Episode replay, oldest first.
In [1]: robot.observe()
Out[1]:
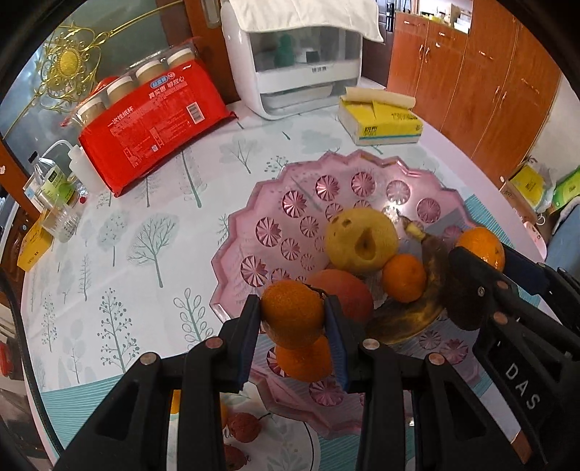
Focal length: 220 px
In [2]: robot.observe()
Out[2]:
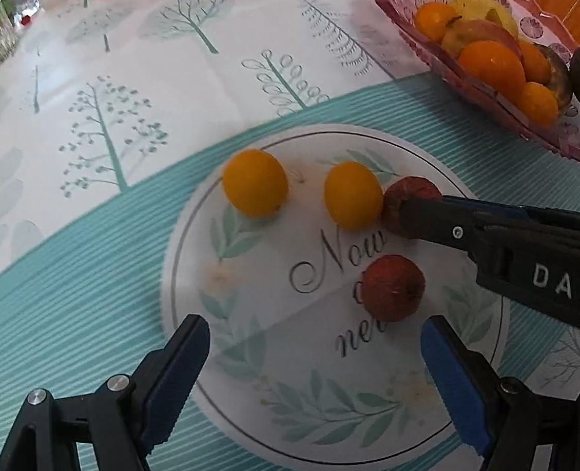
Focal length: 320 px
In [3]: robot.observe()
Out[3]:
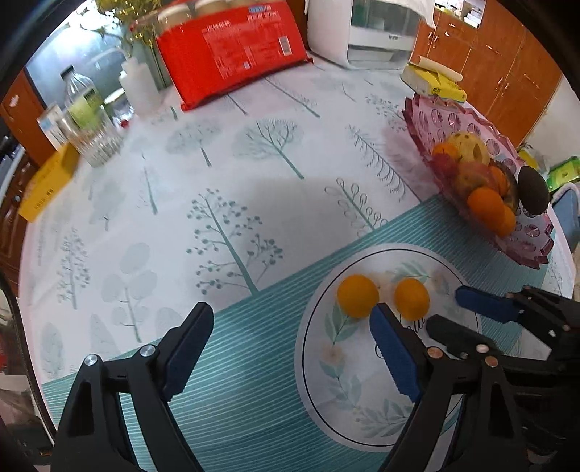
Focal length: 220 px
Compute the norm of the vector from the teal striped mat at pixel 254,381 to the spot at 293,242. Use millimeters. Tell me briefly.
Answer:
That's roughly 127 mm.
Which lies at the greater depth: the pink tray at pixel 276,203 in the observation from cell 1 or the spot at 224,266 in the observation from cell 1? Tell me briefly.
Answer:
The pink tray at pixel 276,203 in the observation from cell 1 is further away.
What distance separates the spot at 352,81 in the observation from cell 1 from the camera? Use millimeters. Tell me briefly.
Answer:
Looks like 368 mm.
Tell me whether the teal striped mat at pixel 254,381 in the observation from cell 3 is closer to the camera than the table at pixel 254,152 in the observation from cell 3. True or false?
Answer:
true
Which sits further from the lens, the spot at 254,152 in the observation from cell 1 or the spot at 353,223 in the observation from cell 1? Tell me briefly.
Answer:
The spot at 254,152 in the observation from cell 1 sits farther back.
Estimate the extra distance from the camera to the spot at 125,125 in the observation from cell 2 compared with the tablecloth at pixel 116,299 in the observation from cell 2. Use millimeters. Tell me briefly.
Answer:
Depth difference is 37 mm.
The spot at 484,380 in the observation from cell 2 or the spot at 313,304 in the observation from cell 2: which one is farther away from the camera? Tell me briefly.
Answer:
The farther one is the spot at 313,304 in the observation from cell 2.
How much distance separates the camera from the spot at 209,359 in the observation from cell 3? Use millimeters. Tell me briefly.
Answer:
Around 162 mm.
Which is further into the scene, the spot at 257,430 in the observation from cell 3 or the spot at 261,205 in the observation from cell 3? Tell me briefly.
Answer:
The spot at 261,205 in the observation from cell 3 is more distant.
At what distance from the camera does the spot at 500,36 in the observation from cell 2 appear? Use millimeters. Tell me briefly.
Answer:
152 mm or so.
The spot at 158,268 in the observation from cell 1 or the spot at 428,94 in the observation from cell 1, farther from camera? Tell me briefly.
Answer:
the spot at 428,94 in the observation from cell 1
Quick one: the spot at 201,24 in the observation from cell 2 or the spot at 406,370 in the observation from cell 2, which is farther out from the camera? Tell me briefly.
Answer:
The spot at 201,24 in the observation from cell 2 sits farther back.
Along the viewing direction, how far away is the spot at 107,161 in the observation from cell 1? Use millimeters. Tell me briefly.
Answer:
The depth is 277 mm.
